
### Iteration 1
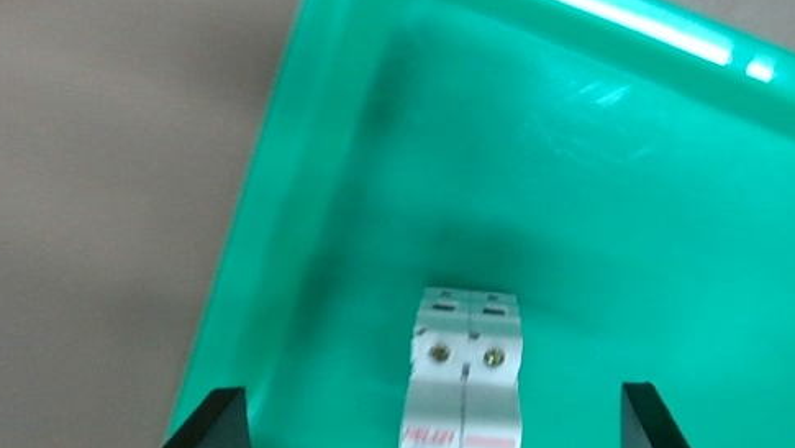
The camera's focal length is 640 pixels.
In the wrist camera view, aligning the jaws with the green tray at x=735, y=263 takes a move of 10.9 cm to the right and 1.4 cm up.
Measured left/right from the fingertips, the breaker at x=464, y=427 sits 0.8 cm to the right.

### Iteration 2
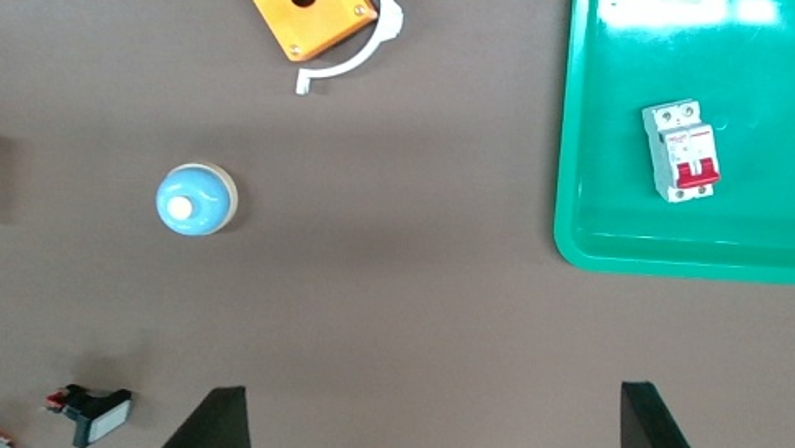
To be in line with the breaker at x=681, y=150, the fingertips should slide 16.8 cm to the right.
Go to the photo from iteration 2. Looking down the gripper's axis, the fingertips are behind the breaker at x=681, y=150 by 31.9 cm.
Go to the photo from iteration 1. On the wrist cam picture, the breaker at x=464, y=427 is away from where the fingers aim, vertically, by 1.9 cm down.
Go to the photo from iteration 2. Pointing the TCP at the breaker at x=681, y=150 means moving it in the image up.
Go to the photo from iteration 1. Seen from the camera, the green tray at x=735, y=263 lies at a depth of 23.9 cm.
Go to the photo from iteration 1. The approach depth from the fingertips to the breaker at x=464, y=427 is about 1.9 cm.
